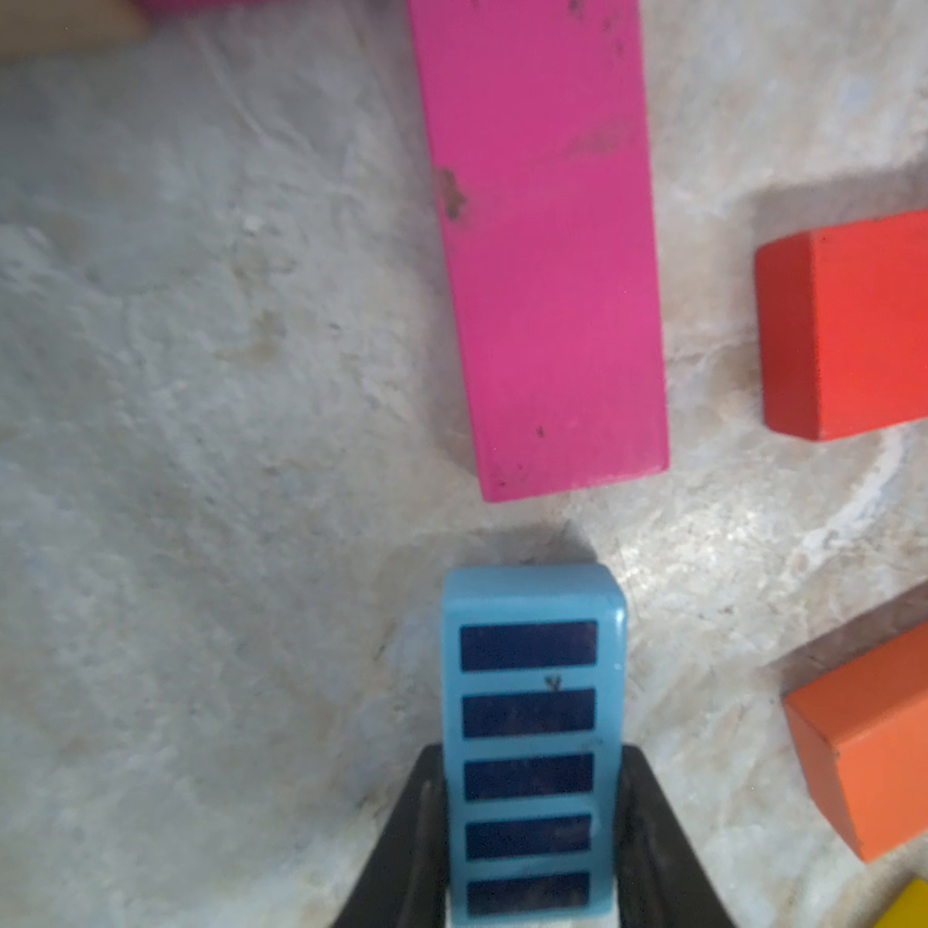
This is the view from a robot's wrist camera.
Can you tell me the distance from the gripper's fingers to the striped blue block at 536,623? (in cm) 3.3
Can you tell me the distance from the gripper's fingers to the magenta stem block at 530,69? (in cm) 10.2
